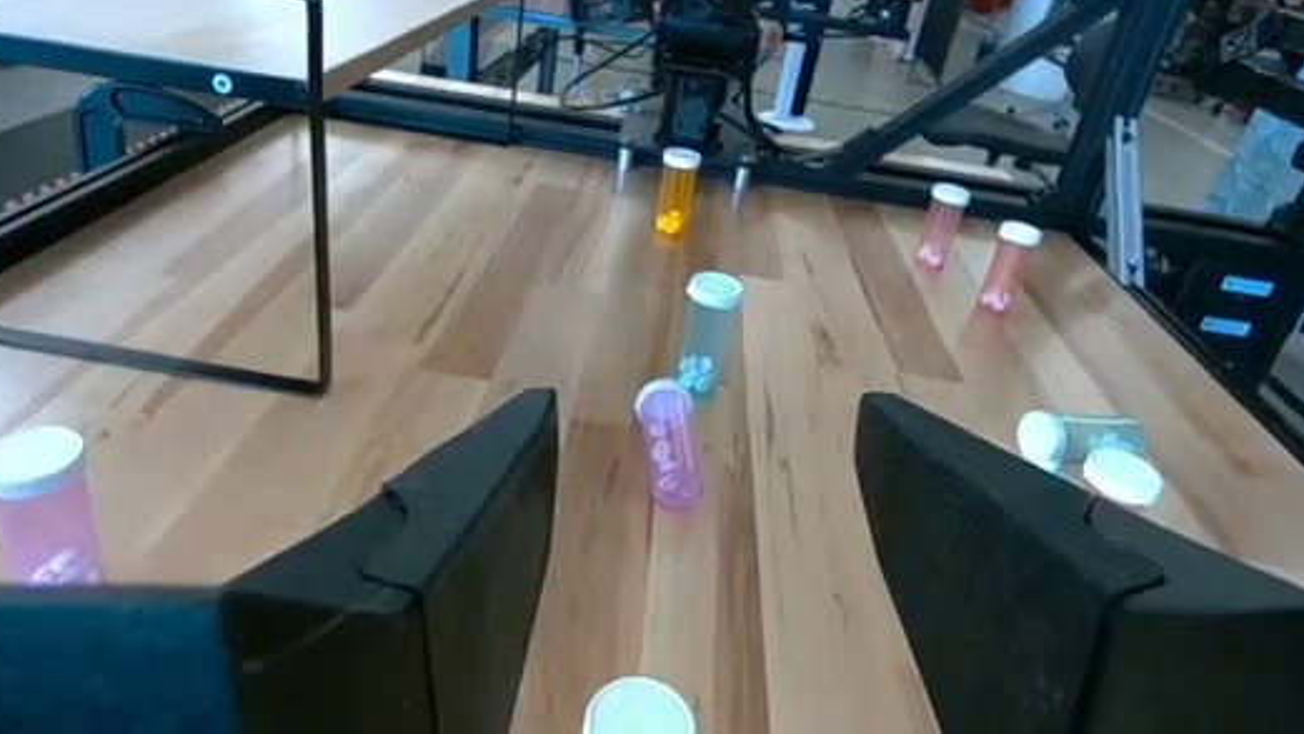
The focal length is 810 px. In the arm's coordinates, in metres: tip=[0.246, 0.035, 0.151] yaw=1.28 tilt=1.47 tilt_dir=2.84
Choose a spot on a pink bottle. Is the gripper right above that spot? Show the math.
Pink bottle: pixel (33, 459)
Where the gripper would land: below the image
Offset right in the image ≈ -0.178 m
Offset up in the image ≈ 0.098 m
Image right, in the arm's axes = (cos(yaw), sin(yaw)) = (cos(1.28), sin(1.28)) = (0.287, 0.958)
Image up, in the arm's axes = (-sin(yaw), cos(yaw)) = (-0.958, 0.287)
Move = offset right * image right + offset up * image up = -0.178 * (0.287, 0.958) + 0.098 * (-0.958, 0.287) = (-0.145, -0.142) m
Goal = tip + move = (0.246, 0.035) + (-0.145, -0.142) = (0.101, -0.107) m
Length of the move = sqrt((-0.145)^2 + (-0.142)^2) = 0.203 m
Lined up (within 0.02 m)? 0.203 >= 0.02, so no
